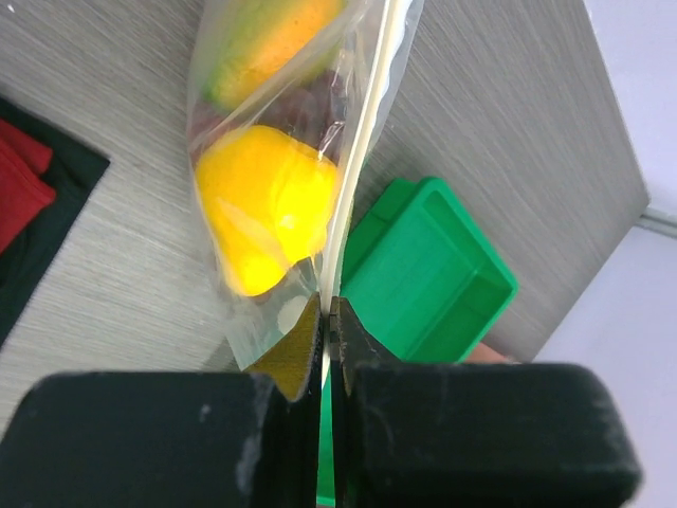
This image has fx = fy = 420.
Please report the distance between the lens and pixel (483, 315). Answer in centimetres. Just the number.
Answer: 54.0
Please report the distance between the lens and pixel (530, 205). Answer in centimetres. Just the number.
Answer: 58.1
Please report the distance between the lens and pixel (371, 261). Answer in centimetres. Just the number.
Answer: 38.9
Please report the distance between the lens and pixel (512, 186). Answer in centimetres. Just the number.
Answer: 54.5
Please report the distance between the lens and pixel (157, 241). Answer in centimetres. Just the number.
Answer: 34.2
Please report the distance between the lens and pixel (514, 293). Answer in centimetres. Just the number.
Answer: 53.4
What's the z-distance of pixel (601, 209) from the camera? Answer in centimetres. Just the number.
Answer: 68.5
